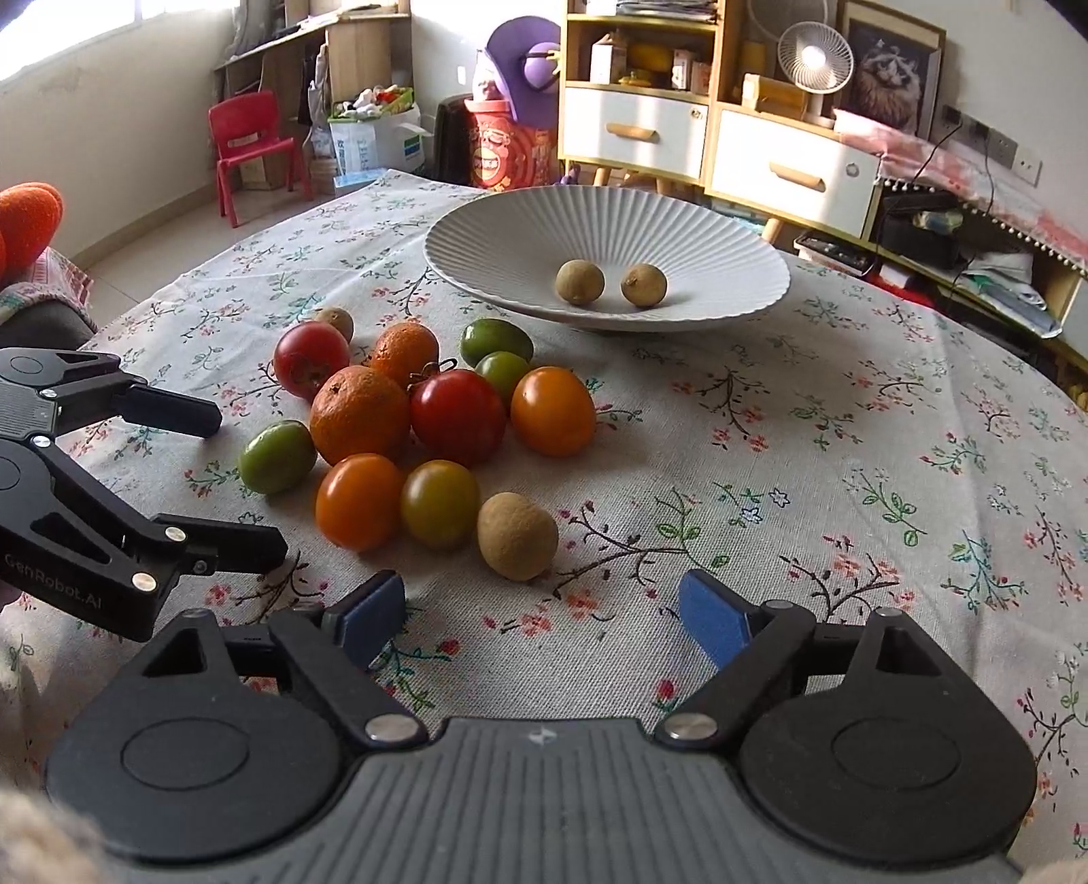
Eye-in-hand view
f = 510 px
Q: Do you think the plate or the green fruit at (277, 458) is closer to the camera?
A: Looks like the green fruit.
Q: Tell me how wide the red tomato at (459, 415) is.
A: About 3.4 centimeters.
